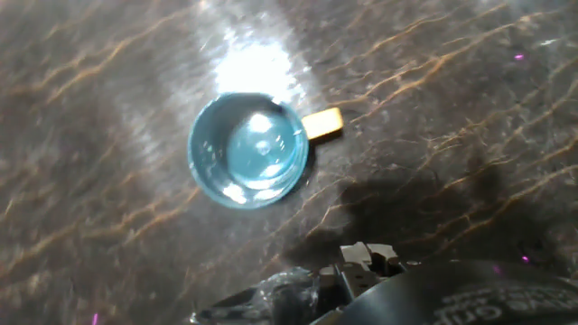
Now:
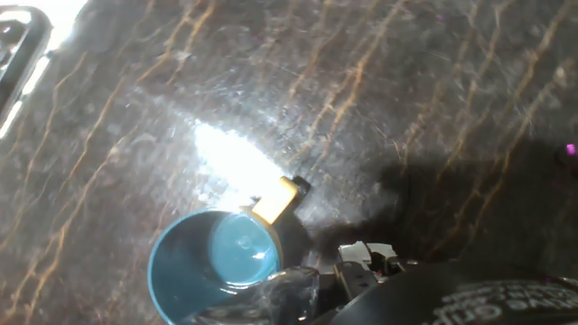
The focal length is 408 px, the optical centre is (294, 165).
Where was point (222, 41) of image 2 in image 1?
out of view
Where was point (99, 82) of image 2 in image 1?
out of view
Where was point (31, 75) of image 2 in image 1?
out of view
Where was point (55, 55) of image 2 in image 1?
out of view
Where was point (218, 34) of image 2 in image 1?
out of view
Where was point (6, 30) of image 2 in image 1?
out of view
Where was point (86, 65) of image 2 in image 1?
out of view
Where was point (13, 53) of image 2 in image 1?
out of view
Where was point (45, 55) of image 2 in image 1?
out of view
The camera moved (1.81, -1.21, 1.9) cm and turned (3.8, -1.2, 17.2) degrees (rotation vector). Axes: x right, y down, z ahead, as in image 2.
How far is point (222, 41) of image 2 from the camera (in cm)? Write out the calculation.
In image 1: out of view, so can't triangulate
Estimated depth: about 35.9 cm
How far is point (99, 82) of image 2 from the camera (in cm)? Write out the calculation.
In image 1: out of view, so can't triangulate
Estimated depth: about 35.9 cm
